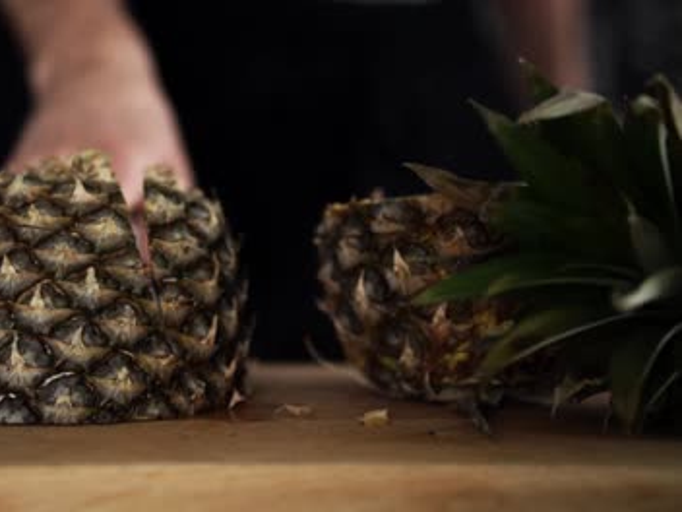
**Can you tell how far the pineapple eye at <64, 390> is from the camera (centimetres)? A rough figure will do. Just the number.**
63

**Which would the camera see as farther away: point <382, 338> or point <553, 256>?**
point <382, 338>

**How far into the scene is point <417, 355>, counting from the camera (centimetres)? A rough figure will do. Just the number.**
70

